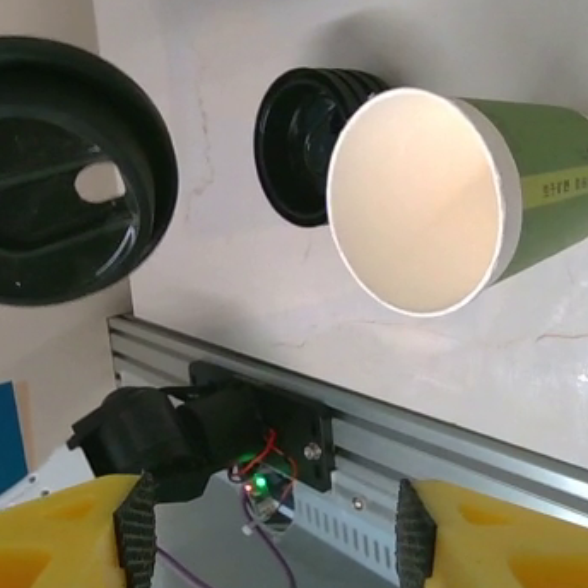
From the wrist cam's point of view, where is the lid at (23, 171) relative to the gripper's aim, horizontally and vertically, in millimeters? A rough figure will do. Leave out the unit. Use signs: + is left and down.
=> (+70, -13)
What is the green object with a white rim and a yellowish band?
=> A paper cup
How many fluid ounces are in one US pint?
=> 16 fluid ounces
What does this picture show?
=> A green paper cup lies on a pale surface near dark round plastic pieces, with a metal rail, wiring and yellow gripper fingers below.
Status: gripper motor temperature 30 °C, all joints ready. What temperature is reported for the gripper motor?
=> The gripper motor is reported at 30 °C.
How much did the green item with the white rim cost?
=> Can't tell from the photo
